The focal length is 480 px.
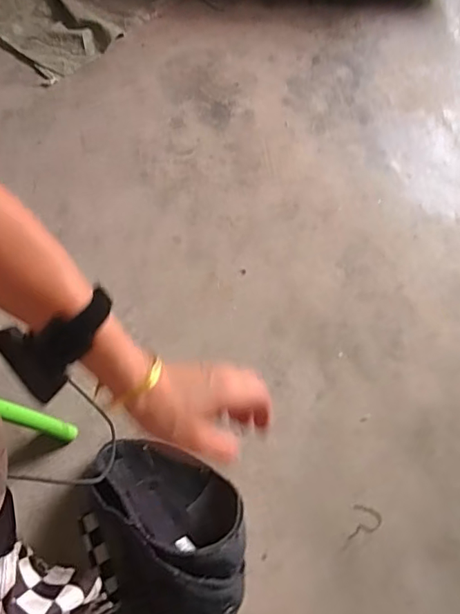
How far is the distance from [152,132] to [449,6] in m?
0.90

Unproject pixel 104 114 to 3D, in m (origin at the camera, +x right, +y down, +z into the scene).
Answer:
(-0.276, -0.425, 0.991)

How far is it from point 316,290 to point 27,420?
531 mm

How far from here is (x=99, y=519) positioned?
2.492 feet

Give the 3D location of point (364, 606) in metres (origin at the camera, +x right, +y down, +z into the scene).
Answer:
(0.186, 0.412, 0.773)

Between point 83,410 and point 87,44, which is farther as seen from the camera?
point 87,44

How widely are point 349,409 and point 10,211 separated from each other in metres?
0.68

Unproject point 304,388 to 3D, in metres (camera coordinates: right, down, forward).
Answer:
(0.123, 0.130, 0.857)

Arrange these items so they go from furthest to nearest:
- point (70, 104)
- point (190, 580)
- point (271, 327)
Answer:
1. point (70, 104)
2. point (271, 327)
3. point (190, 580)

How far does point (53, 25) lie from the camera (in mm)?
1060

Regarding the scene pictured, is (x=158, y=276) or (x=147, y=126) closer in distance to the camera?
(x=158, y=276)

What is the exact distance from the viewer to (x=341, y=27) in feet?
3.75

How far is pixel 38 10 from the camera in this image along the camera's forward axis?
42.82 inches

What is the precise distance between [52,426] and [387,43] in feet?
3.76

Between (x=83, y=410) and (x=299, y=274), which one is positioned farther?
(x=299, y=274)

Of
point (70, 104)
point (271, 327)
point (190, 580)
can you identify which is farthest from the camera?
point (70, 104)

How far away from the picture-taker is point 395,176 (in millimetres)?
1022

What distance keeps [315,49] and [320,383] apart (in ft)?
2.60

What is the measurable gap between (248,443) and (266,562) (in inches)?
6.24

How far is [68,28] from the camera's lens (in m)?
1.06

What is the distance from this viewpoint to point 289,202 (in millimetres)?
959

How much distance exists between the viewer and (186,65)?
1055mm

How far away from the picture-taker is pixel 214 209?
37.22 inches
